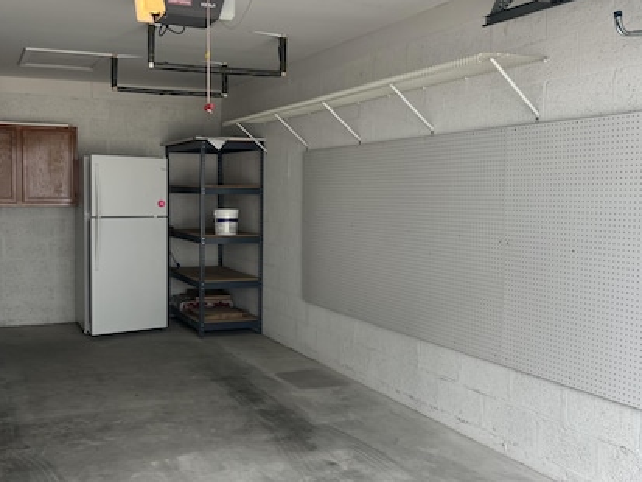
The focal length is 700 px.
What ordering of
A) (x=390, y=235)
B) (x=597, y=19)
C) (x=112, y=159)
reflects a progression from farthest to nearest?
1. (x=112, y=159)
2. (x=390, y=235)
3. (x=597, y=19)

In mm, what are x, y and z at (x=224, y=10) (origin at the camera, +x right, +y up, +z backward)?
(-461, 1101, -3308)

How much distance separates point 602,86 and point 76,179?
5.12 meters

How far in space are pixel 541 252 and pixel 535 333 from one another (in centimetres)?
40

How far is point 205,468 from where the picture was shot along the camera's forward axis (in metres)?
3.46

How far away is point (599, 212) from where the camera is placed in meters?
3.16

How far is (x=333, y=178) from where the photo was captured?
209 inches

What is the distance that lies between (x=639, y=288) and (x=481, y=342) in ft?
3.43

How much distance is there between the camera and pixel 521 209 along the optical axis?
11.8 ft

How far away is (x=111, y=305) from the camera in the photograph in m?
6.42

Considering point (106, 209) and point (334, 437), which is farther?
point (106, 209)

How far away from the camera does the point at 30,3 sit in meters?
3.86

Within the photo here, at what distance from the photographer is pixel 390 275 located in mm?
4625

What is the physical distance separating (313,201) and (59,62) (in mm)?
2488

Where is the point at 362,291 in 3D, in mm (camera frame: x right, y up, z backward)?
(289, -353, -4950)

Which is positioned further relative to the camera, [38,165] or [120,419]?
[38,165]

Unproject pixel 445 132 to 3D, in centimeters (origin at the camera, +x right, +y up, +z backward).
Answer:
(72, 63, -415)

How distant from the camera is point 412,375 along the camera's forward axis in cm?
448

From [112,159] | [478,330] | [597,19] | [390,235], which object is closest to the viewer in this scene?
[597,19]

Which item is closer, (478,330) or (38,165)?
(478,330)

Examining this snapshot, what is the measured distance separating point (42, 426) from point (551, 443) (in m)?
2.77

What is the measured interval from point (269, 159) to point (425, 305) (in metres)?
2.72

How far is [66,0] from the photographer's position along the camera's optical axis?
3.81m
